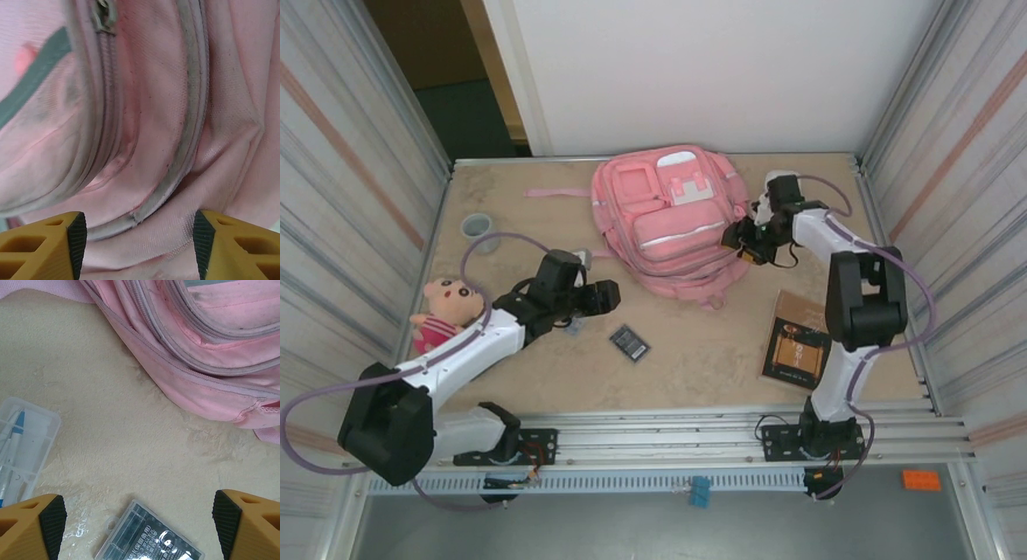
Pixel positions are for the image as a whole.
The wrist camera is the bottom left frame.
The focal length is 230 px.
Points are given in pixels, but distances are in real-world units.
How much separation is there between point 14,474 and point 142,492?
0.106 metres

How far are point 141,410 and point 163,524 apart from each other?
0.105 metres

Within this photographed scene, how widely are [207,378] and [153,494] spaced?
0.370ft

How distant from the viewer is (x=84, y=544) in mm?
176

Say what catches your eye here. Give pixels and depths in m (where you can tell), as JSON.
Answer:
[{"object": "beige tabletop", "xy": [126, 426], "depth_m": 0.207}, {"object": "clear plastic pen case", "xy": [6, 455]}]

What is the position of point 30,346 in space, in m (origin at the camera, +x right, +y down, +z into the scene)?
(-0.089, -0.060, 0.181)

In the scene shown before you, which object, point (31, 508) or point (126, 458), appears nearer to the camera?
point (31, 508)

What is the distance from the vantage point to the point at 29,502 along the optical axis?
8.1 cm

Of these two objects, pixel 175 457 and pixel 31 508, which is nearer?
pixel 31 508

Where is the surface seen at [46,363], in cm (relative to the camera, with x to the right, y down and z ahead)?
(-7.7, -4.6, 18.5)

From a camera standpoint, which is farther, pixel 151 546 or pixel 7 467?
pixel 151 546

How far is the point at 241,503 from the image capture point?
0.253ft

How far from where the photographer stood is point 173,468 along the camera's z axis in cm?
22.2

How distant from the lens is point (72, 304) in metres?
0.203

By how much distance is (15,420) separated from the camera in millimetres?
166

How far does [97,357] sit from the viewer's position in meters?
0.205

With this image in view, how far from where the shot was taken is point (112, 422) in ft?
0.664

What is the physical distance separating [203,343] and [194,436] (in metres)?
0.095
